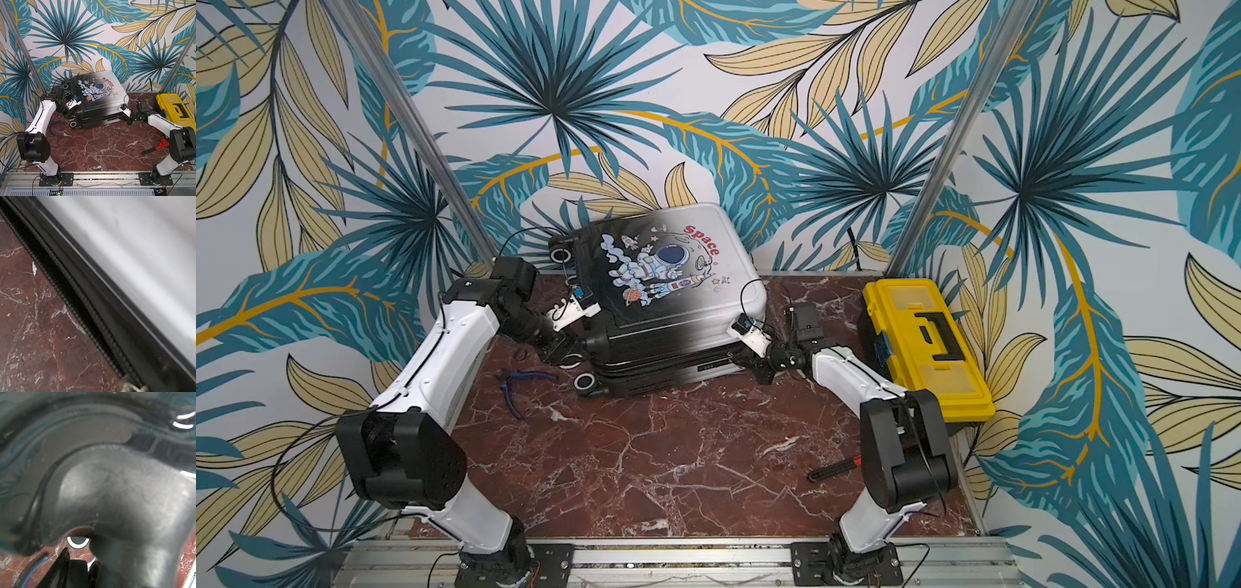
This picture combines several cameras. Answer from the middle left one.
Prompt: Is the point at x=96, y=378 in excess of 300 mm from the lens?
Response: no

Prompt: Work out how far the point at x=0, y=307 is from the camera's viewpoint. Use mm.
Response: around 263 mm

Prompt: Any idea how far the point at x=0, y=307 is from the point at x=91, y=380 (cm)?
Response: around 10.8 cm

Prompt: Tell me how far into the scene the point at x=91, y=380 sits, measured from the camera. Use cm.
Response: around 22.3 cm

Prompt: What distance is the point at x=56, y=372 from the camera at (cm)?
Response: around 23.0 cm

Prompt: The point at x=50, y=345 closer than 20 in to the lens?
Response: yes

